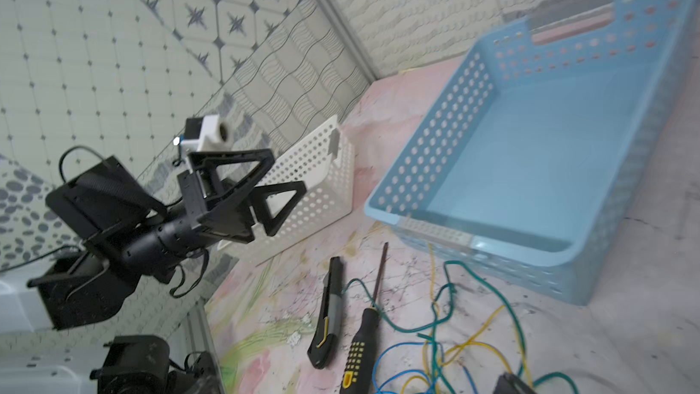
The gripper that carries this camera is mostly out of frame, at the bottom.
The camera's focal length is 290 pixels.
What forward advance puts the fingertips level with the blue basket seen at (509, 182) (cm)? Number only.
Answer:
25.1
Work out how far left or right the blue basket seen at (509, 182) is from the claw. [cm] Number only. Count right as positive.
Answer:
17.4
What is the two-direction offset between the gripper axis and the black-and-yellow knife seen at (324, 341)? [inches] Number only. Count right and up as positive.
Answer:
(-1.4, -6.9)
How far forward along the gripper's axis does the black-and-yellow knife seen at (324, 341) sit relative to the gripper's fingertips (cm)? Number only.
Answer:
18.4
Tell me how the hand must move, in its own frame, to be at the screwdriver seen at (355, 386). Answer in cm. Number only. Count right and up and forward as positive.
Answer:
(0.1, -16.3, 12.2)
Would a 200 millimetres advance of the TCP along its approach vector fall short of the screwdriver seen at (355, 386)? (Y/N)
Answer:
N
